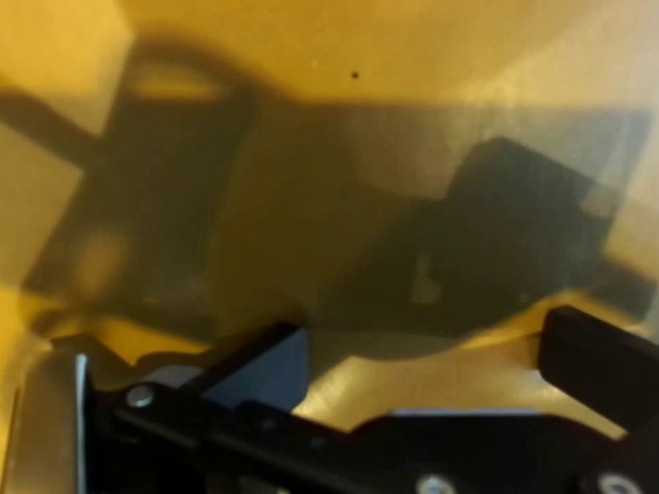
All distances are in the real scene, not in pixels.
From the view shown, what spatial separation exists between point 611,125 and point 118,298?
0.123 metres

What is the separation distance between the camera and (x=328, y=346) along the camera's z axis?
0.131 m

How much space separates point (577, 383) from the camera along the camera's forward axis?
132 millimetres

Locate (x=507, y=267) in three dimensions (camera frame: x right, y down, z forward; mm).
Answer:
(47, 5, 133)

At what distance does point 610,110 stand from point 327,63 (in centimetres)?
6.9

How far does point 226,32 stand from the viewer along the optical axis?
0.098 meters

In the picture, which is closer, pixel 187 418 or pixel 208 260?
pixel 187 418

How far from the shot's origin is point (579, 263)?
0.137 m

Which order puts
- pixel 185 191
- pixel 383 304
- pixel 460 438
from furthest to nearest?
pixel 383 304, pixel 185 191, pixel 460 438

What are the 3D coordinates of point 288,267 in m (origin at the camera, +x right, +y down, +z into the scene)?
(-0.010, 0.005, 0.120)

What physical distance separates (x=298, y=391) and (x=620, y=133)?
101 mm

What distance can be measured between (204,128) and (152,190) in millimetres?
17

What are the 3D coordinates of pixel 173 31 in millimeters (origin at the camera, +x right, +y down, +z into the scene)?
(-30, -42, 96)

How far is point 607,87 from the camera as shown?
0.119 m

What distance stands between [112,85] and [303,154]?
0.133 ft

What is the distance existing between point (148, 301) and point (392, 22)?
0.268 feet

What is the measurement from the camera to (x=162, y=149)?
10.4 cm

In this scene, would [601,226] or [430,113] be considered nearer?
[430,113]

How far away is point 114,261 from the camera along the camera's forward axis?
0.363 feet

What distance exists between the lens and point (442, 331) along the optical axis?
137mm

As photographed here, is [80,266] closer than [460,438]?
No

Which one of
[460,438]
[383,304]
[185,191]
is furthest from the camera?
[383,304]

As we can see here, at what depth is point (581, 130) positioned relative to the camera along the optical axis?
0.122 metres
